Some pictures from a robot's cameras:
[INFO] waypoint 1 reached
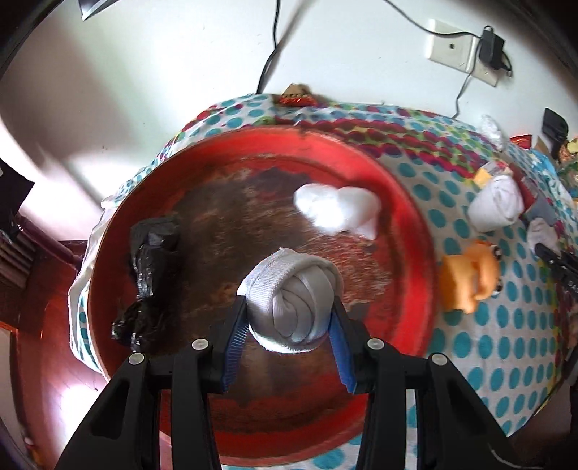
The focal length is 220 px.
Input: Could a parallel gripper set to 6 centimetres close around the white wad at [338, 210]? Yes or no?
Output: Yes.
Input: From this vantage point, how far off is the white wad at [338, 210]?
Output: About 17.2 centimetres.
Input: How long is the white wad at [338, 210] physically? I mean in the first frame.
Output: About 7.5 centimetres.
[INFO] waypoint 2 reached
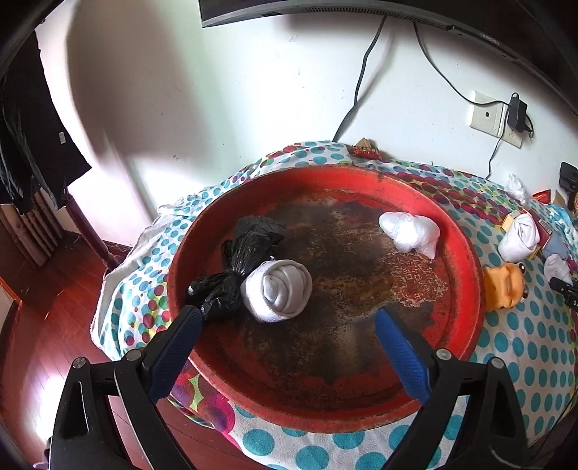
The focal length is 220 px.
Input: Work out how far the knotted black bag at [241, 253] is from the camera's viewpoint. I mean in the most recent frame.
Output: About 20.3 centimetres.
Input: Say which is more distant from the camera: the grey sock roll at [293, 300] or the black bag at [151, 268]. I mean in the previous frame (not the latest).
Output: The black bag.
